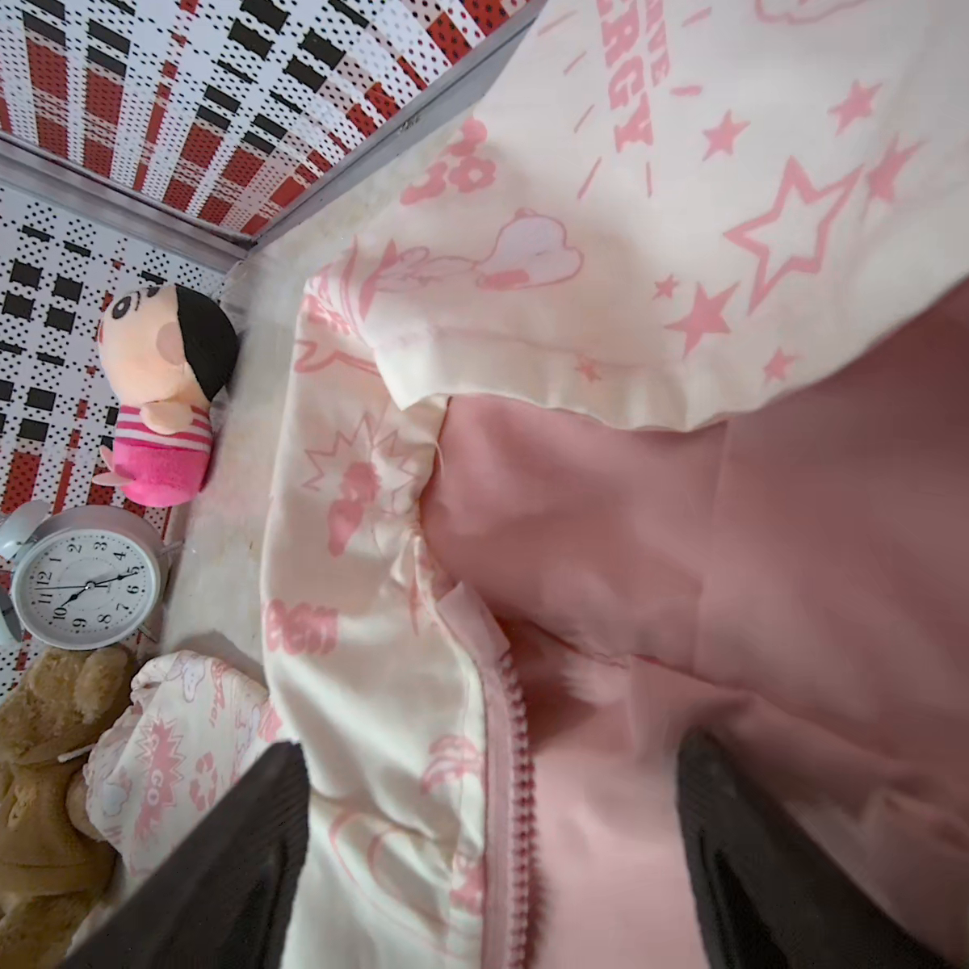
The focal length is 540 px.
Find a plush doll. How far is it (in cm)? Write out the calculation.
Location: (165, 334)
Edge pixels: (126, 496), (182, 287)
Size in pixels = √((182 − 126)² + (496 − 287)²) = 216 px
True size ≈ 16.6 cm
Distance = focal length × true size ÷ size in pixels = 540 × 16.6 ÷ 216 = 41.5 cm
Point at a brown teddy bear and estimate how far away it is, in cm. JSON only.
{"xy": [46, 859], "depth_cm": 43.6}
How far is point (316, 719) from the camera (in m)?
0.13
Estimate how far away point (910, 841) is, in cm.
7.5
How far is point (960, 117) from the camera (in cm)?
7.3
